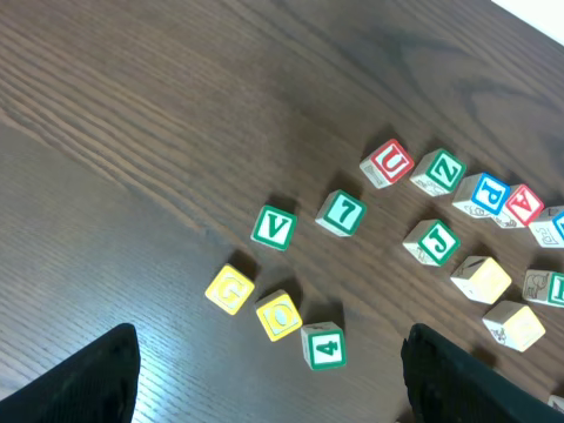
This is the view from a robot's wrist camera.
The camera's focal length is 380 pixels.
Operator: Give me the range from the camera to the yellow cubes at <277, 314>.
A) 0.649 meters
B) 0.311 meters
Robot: B
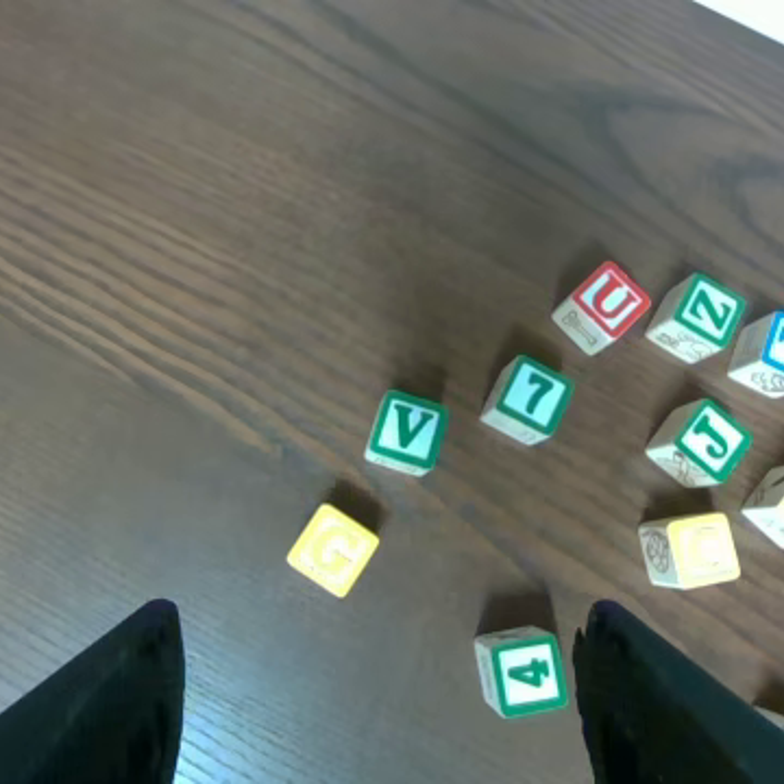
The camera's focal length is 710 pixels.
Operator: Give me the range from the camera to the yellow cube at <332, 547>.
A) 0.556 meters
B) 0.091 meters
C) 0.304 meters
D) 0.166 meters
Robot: C
